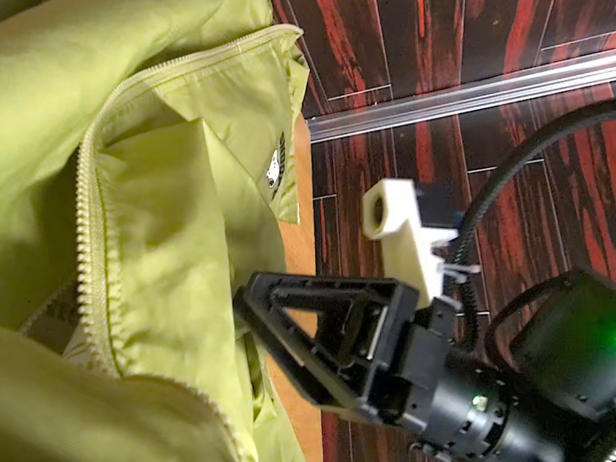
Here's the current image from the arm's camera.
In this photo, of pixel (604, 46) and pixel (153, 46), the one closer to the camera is pixel (153, 46).
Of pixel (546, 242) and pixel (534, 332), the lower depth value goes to pixel (534, 332).
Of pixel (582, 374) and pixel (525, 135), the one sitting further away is pixel (525, 135).
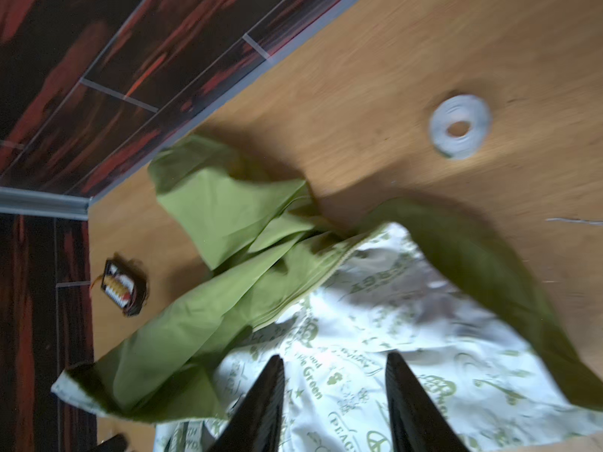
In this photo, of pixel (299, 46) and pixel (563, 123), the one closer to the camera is pixel (563, 123).
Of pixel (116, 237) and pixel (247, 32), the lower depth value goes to pixel (247, 32).
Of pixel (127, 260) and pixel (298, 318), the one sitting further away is pixel (127, 260).
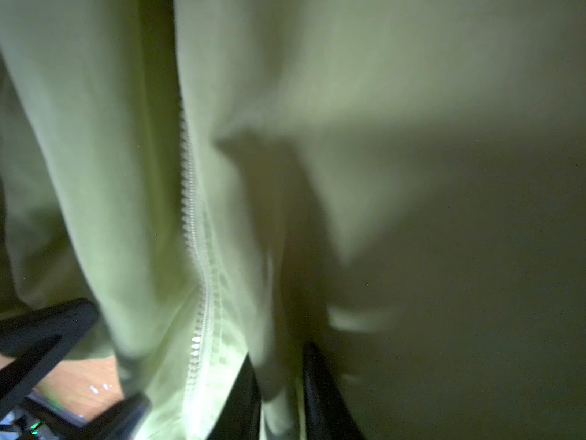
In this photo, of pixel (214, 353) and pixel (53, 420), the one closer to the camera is pixel (214, 353).
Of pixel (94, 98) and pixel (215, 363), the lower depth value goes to pixel (94, 98).
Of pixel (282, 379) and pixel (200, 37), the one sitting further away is pixel (282, 379).
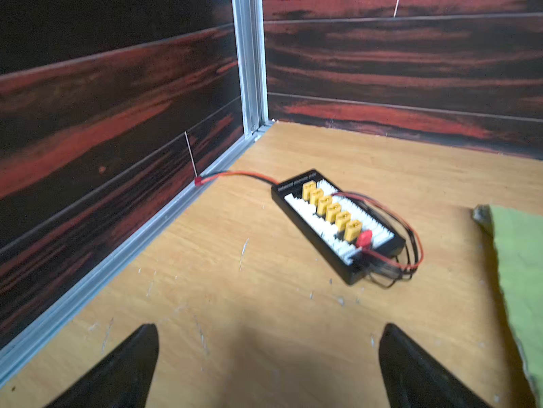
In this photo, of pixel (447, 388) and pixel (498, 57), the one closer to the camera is pixel (447, 388).
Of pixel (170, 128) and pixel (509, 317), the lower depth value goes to pixel (509, 317).
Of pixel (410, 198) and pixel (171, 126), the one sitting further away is pixel (171, 126).
